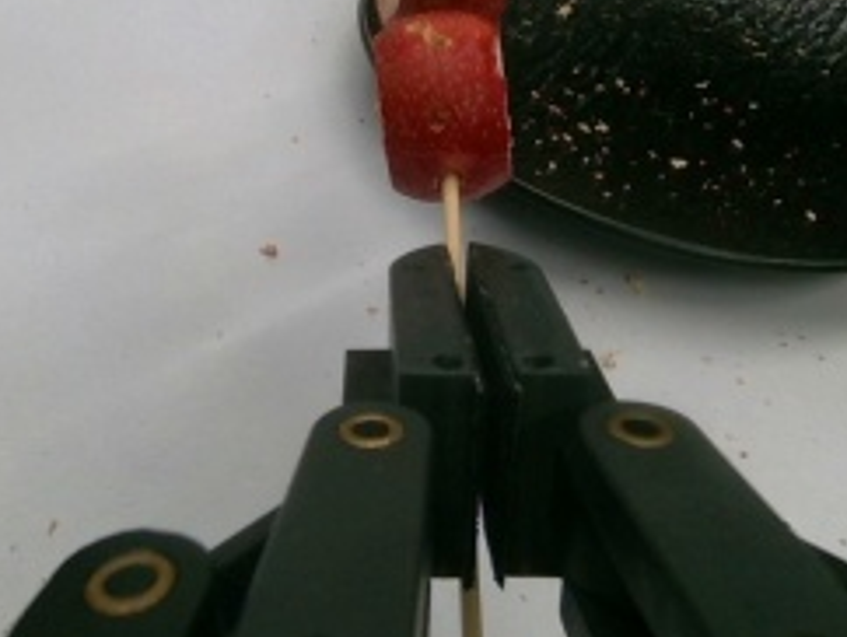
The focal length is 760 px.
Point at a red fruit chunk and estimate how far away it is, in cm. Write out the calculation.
Pixel: (435, 50)
Edges: (434, 12), (450, 172)
Apparent size = √((450 - 434)² + (172 - 12)²) = 161 px
Physical size ≈ 2.2 cm
Depth = focal length × physical size / apparent size = 760 × 2.2 / 161 = 10.4 cm
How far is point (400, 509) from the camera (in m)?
0.06
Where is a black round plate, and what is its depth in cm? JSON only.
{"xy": [750, 120], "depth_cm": 24.7}
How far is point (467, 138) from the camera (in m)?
0.10
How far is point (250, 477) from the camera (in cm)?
15.5
